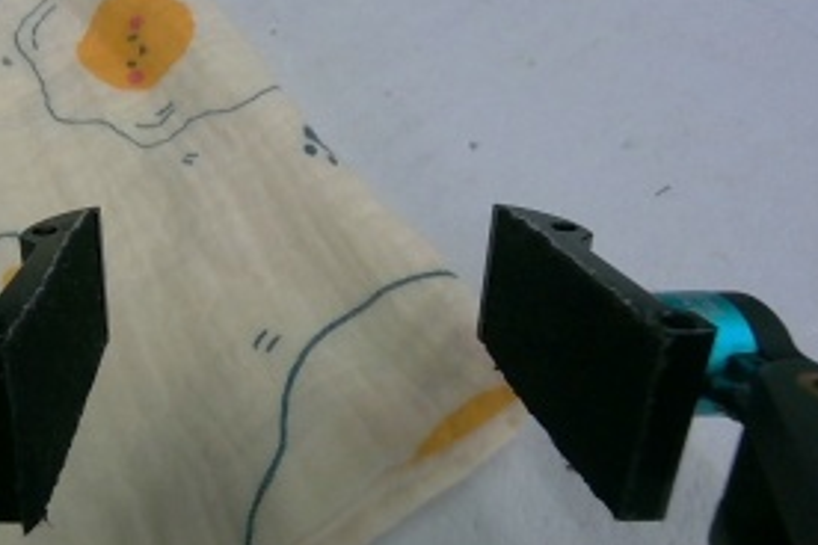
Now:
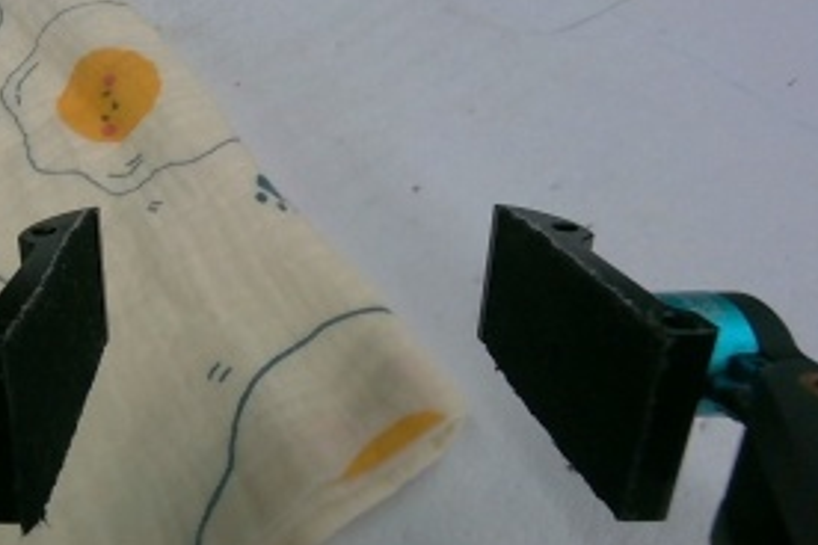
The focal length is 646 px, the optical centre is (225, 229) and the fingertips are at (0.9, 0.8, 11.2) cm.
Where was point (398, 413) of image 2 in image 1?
[473, 388]
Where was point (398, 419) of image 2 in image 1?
[473, 395]
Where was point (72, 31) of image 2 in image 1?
out of view
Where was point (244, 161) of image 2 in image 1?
[289, 111]
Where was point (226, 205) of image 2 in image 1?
[271, 158]
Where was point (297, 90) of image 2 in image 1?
[340, 38]
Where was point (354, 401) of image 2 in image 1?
[420, 374]
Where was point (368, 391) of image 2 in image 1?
[436, 363]
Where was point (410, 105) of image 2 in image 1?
[463, 56]
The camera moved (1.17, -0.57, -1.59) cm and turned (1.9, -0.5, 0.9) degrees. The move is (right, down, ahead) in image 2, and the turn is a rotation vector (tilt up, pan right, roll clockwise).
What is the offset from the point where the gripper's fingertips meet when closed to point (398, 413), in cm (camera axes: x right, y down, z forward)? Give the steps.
Same point in image 1: (473, 388)
Lens distortion: small
With the camera's turn undone = (473, 388) rotated by (-1.9, 0.5, -0.9) degrees = (484, 407)
Disparity in x = 484 − 398 = 86 px
Pixels from centre = 484 − 225 = 259 px
Depth = (focal length × move right − pixels from centre × move ahead) / disparity = (646 × 1.17 − 259 × (-1.59)) / 86 = (755.82 − (-411.81)) / 86 = 1167.63 / 86 = 13.6 cm
Right of the camera = (x − centre x) × depth / focal length = (398 − 225) × 13.6 / 646 = 3.6 cm
Down from the camera = (y − centre y) × depth / focal length = (413 − 229) × 13.6 / 646 = 3.9 cm
From the fingertips = (right, down, depth) − fingertips = (3.6, 3.9, 13.6) − (0.9, 0.8, 11.2) = (2.7, 3.1, 2.4) cm
Between the fingers? no
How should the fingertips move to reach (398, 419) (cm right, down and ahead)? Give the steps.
Same point in image 1: (473, 395)
Lens distortion: small
With the camera's turn undone = (473, 395) rotated by (-1.9, 0.5, -0.9) degrees = (485, 415)
Disparity in x = 485 − 398 = 87 px
Pixels from centre = 485 − 225 = 260 px
Depth = (focal length × move right − pixels from centre × move ahead) / disparity = (646 × 1.17 − 260 × (-1.59)) / 87 = (755.82 − (-413.4)) / 87 = 1169.22 / 87 = 13.4 cm
Right of the camera = (x − centre x) × depth / focal length = (398 − 225) × 13.4 / 646 = 3.6 cm
Down from the camera = (y − centre y) × depth / focal length = (419 − 229) × 13.4 / 646 = 3.9 cm
From the fingertips = (right, down, depth) − fingertips = (3.6, 3.9, 13.4) − (0.9, 0.8, 11.2) = (2.7, 3.1, 2.2) cm
Between the fingers? no
